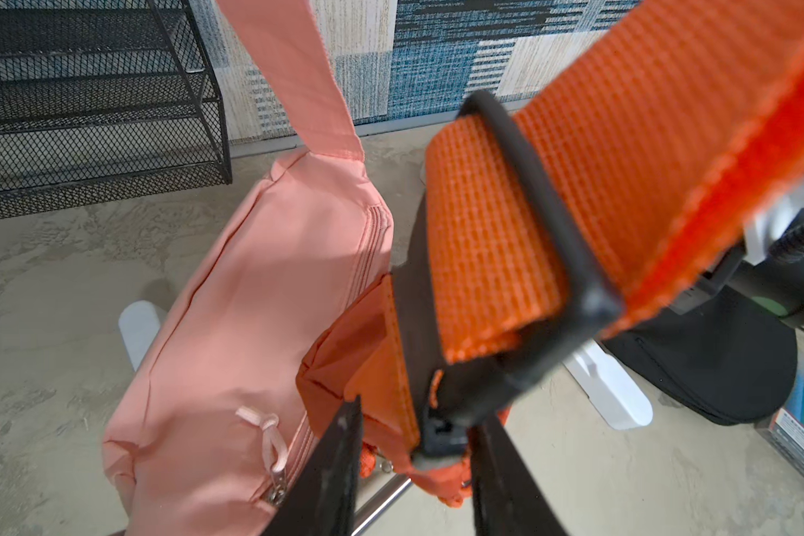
To touch the black buckle at (x=470, y=389), the robot must shift its gripper 0.9 centimetres to the right, 3.3 centimetres up and 1.7 centimetres back.
To face the pink bag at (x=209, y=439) head-on, the hand should translate 13.1 centimetres to the left and 13.1 centimetres down.
Along the tool axis, the pink bag sits beyond the tool tip by 8.2 centimetres.
